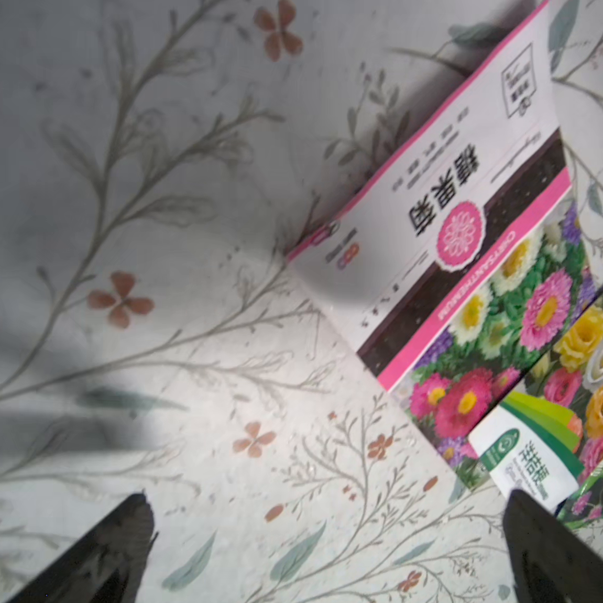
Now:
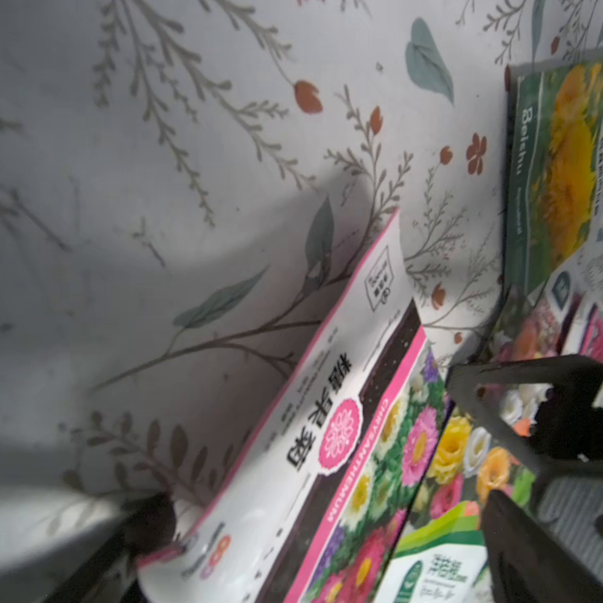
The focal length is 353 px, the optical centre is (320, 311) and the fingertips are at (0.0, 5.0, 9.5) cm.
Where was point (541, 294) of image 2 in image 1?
out of view
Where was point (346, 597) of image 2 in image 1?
[447, 411]
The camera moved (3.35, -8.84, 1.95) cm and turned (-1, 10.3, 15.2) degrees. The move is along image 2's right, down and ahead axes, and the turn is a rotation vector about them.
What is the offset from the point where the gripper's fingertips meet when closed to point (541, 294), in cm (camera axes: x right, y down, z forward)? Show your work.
Same point in image 1: out of view, so can't triangulate
Estimated depth ≈ 23.6 cm
Right of the camera = (x - centre x) × depth / focal length = (541 - 320) × 23.6 / 353 = 14.8 cm
Down from the camera = (y - centre y) × depth / focal length = (294 - 311) × 23.6 / 353 = -1.1 cm
From the fingertips = (right, down, depth) - fingertips = (14.8, -1.1, 23.6) - (0.0, 5.0, 9.5) = (14.8, -6.1, 14.1) cm
Would closing now pinch that exact spot? no
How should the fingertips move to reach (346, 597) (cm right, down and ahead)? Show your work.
Same point in image 1: (447, 411)
Lens distortion: small
Corrected for the turn = (447, 411) rotated by (1, -10.3, -15.2) degrees = (399, 373)
Shift in y = 373 - 597 = -224 px
Pixels from centre = 373 - 311 = 62 px
Depth = (focal length × move down - pixels from centre × move ahead) / shift = (353 × (-8.84) - 62 × 1.95) / (-224) = (-3120.52 - 120.9) / (-224) = -3241.42 / (-224) = 14.5 cm
Right of the camera ≈ 1.0 cm
Down from the camera ≈ 11.0 cm
From the fingertips = (right, down, depth) - fingertips = (1.0, 11.0, 14.5) - (0.0, 5.0, 9.5) = (1.0, 6.0, 5.0) cm
Would closing now pinch that exact spot? no
